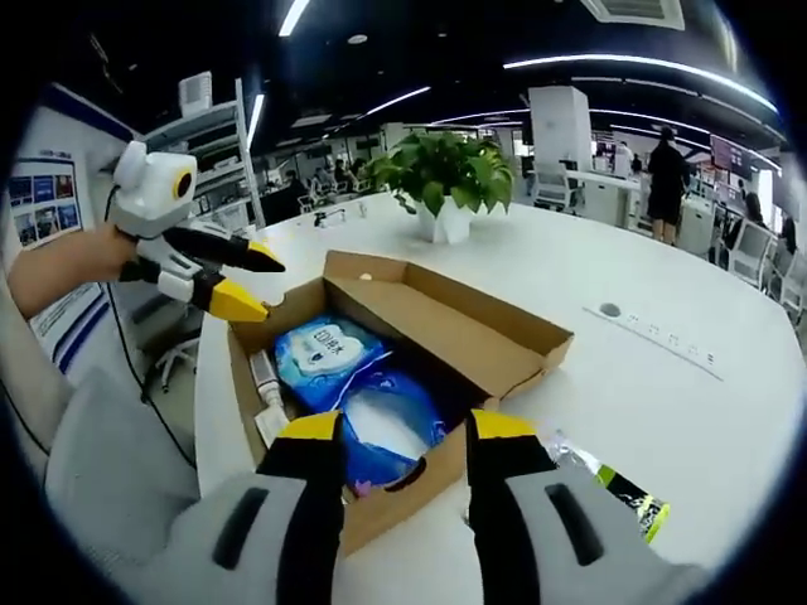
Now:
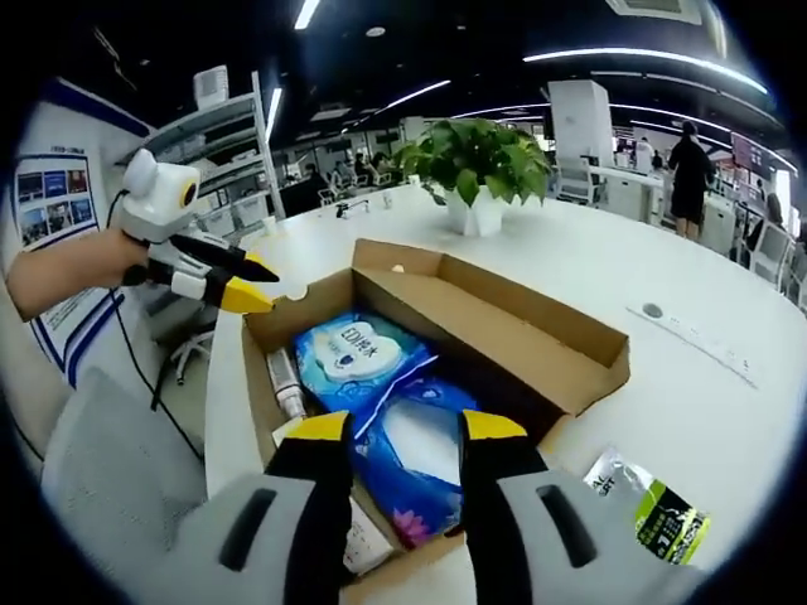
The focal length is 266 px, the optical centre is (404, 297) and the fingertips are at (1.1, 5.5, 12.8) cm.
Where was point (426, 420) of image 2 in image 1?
[382, 404]
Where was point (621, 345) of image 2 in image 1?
[563, 340]
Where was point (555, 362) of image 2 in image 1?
[496, 355]
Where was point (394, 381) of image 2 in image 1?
[355, 372]
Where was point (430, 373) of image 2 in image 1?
[387, 366]
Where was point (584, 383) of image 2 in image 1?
[518, 374]
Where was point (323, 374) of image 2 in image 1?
[298, 370]
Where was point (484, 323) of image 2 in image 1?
[437, 323]
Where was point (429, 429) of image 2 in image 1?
[384, 411]
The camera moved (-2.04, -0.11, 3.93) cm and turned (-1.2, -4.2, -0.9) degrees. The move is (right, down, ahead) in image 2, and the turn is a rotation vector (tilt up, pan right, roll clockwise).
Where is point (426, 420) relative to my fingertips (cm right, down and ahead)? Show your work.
Match in image 1: (382, 404)
Lens distortion: too large to triangulate
Depth by eye ≈ 17.9 cm
Right of the camera ≈ 1.6 cm
Down from the camera ≈ 8.9 cm
From the fingertips = (right, down, depth) − fingertips = (1.6, 8.9, 17.9) − (1.1, 5.5, 12.8) = (0.5, 3.4, 5.1) cm
Between the fingers? no
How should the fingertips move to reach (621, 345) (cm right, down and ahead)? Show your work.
Match in image 1: (563, 340)
Lens distortion: too large to triangulate
Depth by eye ≈ 19.6 cm
Right of the camera ≈ 21.4 cm
Down from the camera ≈ 4.8 cm
From the fingertips = (right, down, depth) − fingertips = (21.4, 4.8, 19.6) − (1.1, 5.5, 12.8) = (20.3, -0.7, 6.8) cm
Between the fingers? no
